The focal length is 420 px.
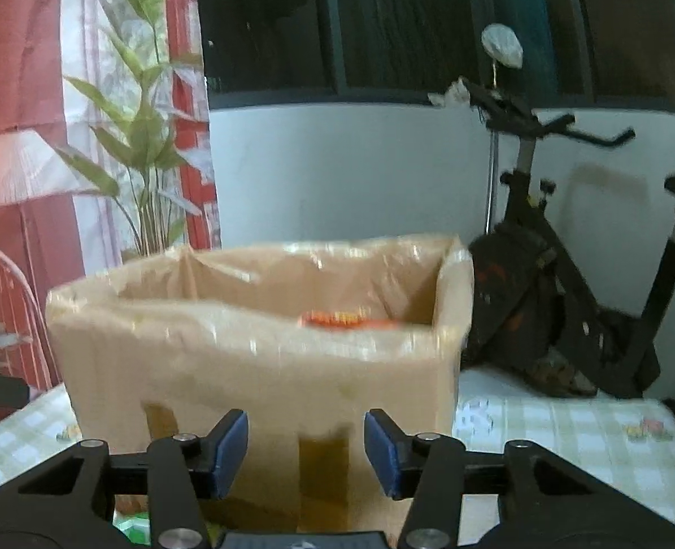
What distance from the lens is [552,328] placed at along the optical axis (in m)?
1.24

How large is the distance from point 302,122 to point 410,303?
1077mm

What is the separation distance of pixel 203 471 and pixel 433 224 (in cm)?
157.1

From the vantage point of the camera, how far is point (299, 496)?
223 mm

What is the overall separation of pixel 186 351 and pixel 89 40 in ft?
2.39

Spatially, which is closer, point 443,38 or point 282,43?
point 282,43

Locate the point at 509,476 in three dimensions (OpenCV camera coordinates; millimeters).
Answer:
(36, 40, 74)

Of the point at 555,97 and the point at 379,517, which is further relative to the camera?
the point at 555,97

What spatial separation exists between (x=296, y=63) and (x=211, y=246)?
2.842ft

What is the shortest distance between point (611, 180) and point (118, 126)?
139.5 cm

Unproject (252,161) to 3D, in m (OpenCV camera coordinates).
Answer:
(-0.254, -0.350, 1.250)

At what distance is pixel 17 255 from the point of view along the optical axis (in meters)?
0.53

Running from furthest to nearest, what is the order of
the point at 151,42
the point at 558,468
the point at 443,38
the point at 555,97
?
the point at 443,38
the point at 555,97
the point at 151,42
the point at 558,468

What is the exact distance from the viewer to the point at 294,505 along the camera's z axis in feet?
0.74

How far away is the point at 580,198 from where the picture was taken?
129.6 centimetres

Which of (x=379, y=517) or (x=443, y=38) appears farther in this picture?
(x=443, y=38)

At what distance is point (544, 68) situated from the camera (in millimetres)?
1494

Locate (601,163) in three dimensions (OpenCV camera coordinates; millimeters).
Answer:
(889, -389, 1187)

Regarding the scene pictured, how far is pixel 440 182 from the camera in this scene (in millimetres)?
1566

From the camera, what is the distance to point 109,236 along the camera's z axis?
2.323 ft

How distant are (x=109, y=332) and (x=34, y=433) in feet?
1.25

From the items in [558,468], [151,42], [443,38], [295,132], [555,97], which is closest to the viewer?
[558,468]

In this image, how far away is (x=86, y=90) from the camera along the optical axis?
621 mm
